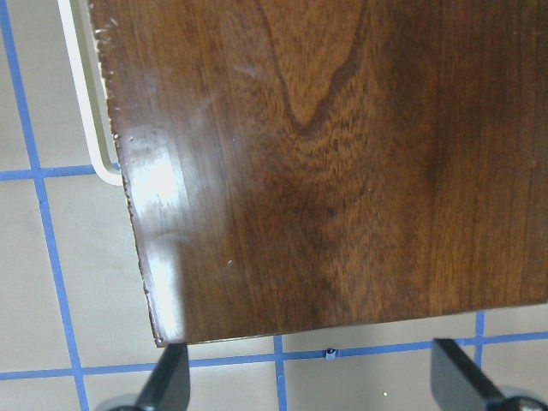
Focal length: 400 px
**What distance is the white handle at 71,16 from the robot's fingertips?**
around 24.1 cm

